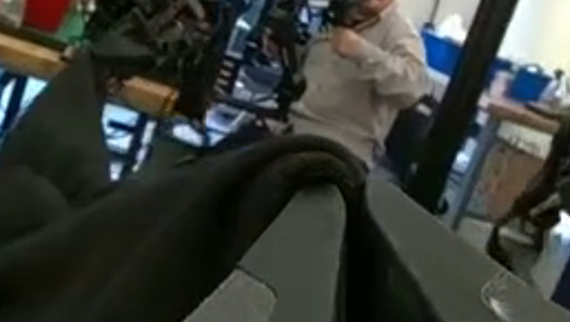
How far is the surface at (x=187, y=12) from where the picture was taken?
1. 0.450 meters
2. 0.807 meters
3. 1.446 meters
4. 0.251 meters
2. 0.807 meters

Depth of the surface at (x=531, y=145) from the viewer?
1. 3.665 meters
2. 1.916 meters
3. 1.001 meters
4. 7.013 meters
1. 3.665 meters

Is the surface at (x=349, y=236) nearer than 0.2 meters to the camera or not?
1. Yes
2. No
1. Yes

